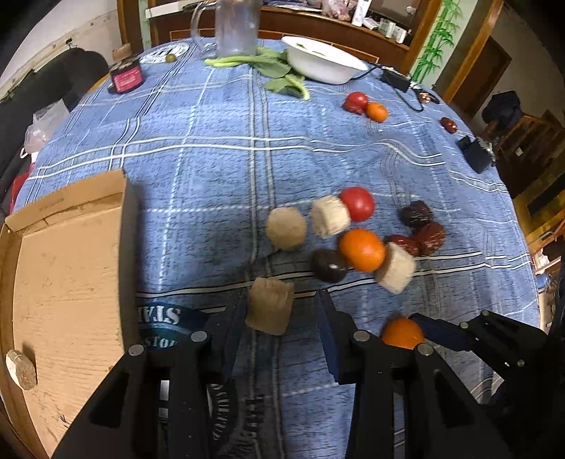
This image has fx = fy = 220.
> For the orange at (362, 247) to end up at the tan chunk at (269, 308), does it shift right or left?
Left
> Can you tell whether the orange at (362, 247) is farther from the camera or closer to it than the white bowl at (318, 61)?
Closer
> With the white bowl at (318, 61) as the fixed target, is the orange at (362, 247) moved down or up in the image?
Up
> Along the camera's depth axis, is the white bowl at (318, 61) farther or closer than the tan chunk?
Farther
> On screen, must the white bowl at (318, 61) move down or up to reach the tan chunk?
Down
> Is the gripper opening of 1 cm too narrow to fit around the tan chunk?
Yes
